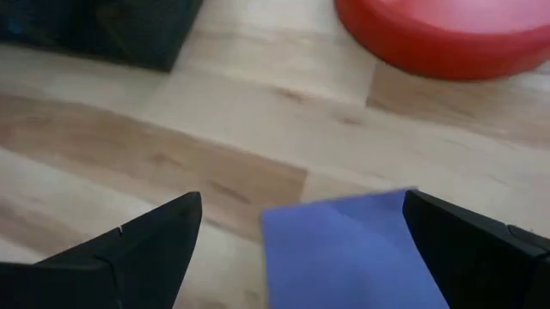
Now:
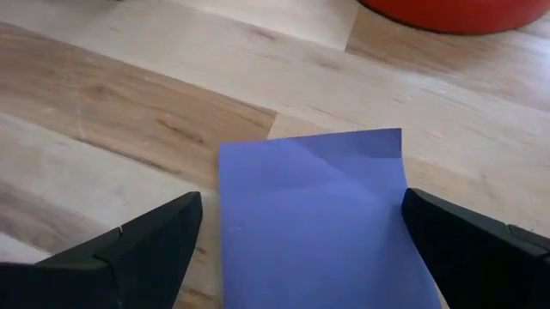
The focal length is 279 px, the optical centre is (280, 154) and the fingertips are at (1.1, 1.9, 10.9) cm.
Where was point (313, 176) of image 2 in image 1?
[346, 237]
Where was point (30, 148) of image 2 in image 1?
[111, 210]
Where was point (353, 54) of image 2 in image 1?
[373, 109]
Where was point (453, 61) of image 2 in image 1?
[467, 108]
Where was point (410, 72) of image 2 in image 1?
[427, 123]
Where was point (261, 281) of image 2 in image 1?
out of view
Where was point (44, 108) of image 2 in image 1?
[118, 175]
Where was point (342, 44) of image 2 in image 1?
[362, 100]
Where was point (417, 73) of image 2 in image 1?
[434, 123]
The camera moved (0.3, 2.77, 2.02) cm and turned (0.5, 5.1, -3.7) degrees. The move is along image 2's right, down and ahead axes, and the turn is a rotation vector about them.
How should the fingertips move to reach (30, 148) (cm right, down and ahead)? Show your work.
Match in image 1: (111, 210)
Lens distortion: small
Corrected for the turn = (111, 210) rotated by (-0.5, -5.1, 3.7) degrees = (71, 204)
Disparity in y = 204 − 148 = 56 px
Pixels from centre = 204 − 154 = 50 px
Depth = (focal length × move down − pixels from centre × move ahead) ÷ disparity = (279 × 2.77 − 50 × 2.02) ÷ 56 = (772.83 − 101) ÷ 56 = 671.83 ÷ 56 = 12.0 cm
Right of the camera ≈ -10.9 cm
Down from the camera ≈ -0.3 cm
From the fingertips = (right, down, depth) − fingertips = (-10.9, -0.3, 12.0) − (1.1, 1.9, 10.9) = (-12.0, -2.2, 1.1) cm
Is that point where the fingertips would close? no
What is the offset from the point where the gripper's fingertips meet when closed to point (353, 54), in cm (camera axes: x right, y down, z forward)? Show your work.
Match in image 1: (373, 109)
Lens distortion: small
Corrected for the turn = (373, 109) rotated by (-0.5, -5.1, 3.7) degrees = (349, 118)
Disparity in y = 118 − 54 = 64 px
Pixels from centre = 118 − 154 = -36 px
Depth = (focal length × move down − pixels from centre × move ahead) ÷ disparity = (279 × 2.77 − (-36) × 2.02) ÷ 64 = (772.83 − (-72.72)) ÷ 64 = 845.55 ÷ 64 = 13.2 cm
Right of the camera = (x − centre x) × depth ÷ focal length = (353 − 280) × 13.2 ÷ 279 = 3.5 cm
Down from the camera = (y − centre y) × depth ÷ focal length = (54 − 154) × 13.2 ÷ 279 = -4.7 cm
From the fingertips = (right, down, depth) − fingertips = (3.5, -4.7, 13.2) − (1.1, 1.9, 10.9) = (2.4, -6.6, 2.3) cm
Is that point where the fingertips would close? no
